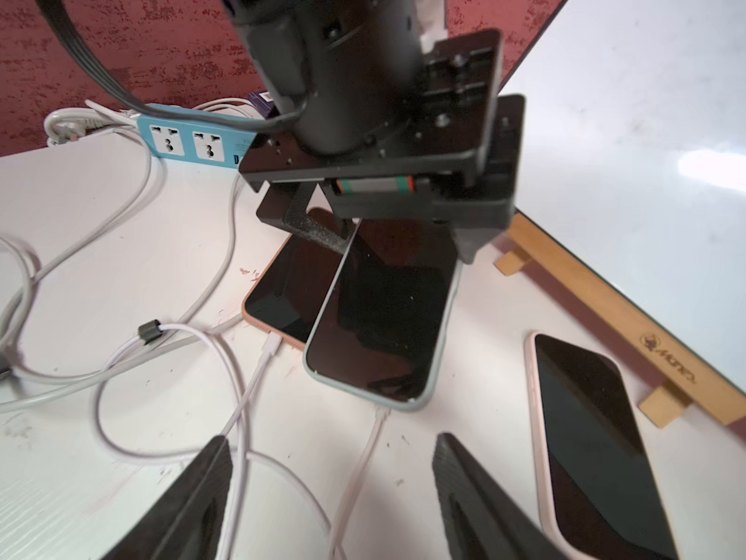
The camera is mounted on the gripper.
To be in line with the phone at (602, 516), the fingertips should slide 166 millimeters to the right.
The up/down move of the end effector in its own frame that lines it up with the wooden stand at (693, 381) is 64 millimeters down.
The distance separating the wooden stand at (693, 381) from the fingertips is 268 millimeters.
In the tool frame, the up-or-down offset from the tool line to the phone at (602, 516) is 120 millimeters down.
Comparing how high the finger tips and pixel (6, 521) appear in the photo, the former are higher.
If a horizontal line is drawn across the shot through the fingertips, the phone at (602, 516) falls below it.
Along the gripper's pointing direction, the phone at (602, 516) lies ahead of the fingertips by 49 millimeters.
